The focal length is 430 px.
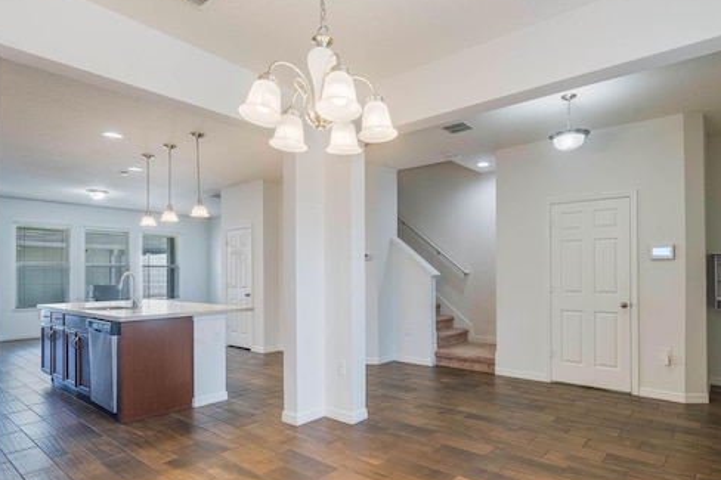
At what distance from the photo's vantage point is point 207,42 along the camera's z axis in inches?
122

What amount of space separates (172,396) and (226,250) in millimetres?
4212

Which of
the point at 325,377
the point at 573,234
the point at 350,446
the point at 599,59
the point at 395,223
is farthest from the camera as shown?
the point at 395,223

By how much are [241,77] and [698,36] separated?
9.56ft

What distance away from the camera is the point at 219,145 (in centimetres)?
539

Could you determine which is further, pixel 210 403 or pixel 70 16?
pixel 210 403

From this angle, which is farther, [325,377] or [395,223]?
[395,223]

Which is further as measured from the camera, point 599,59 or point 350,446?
point 350,446

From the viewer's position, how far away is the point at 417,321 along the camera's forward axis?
5937 millimetres

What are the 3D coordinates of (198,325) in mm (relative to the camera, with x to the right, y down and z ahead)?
(-1554, 846, 4294)

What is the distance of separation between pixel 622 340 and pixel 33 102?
237 inches

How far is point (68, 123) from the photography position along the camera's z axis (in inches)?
182

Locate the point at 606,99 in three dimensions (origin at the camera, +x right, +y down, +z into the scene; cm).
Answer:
(217, -122, 373)

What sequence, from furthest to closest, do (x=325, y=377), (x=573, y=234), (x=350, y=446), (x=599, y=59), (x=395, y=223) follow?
(x=395, y=223), (x=573, y=234), (x=325, y=377), (x=350, y=446), (x=599, y=59)

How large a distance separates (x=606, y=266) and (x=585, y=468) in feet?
8.19

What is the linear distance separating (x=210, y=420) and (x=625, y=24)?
13.7ft

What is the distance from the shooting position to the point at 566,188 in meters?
4.76

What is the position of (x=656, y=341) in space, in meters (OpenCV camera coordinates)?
(2.99, 1.03, 4.08)

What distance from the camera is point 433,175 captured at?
7.57 metres

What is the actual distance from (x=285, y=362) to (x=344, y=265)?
39.4 inches

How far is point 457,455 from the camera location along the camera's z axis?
2.86m

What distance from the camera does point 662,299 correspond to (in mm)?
4077

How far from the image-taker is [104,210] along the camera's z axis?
32.5 ft
